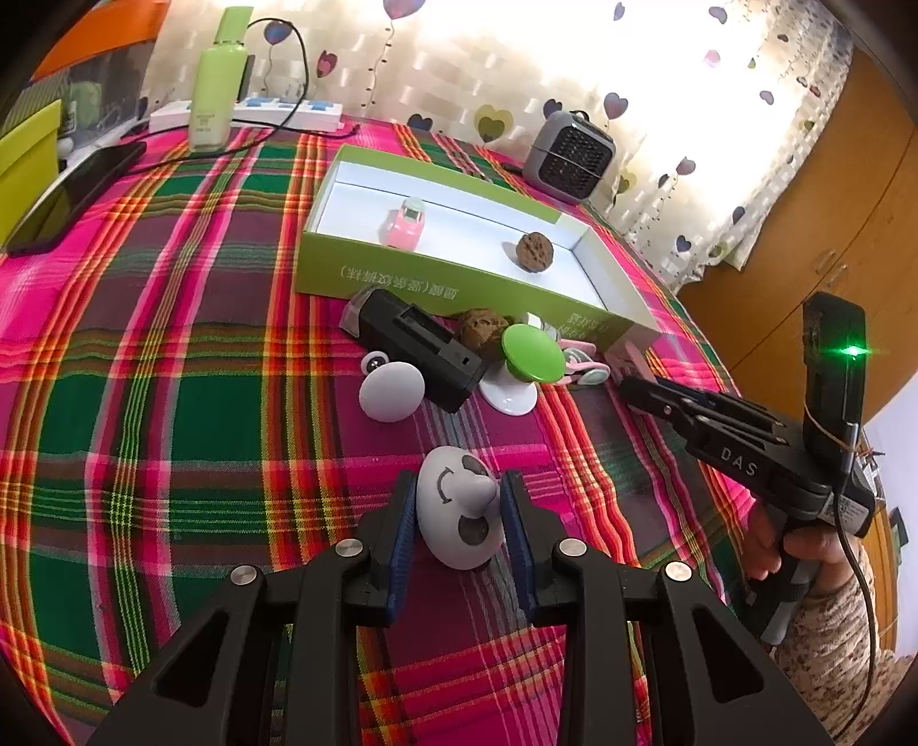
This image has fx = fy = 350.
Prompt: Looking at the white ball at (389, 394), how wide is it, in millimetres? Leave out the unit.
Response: 26

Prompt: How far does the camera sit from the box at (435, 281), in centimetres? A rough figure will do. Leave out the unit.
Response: 17

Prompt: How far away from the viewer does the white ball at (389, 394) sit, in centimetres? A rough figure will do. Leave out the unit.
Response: 13

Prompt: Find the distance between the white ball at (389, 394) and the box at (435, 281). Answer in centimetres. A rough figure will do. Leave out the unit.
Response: 7

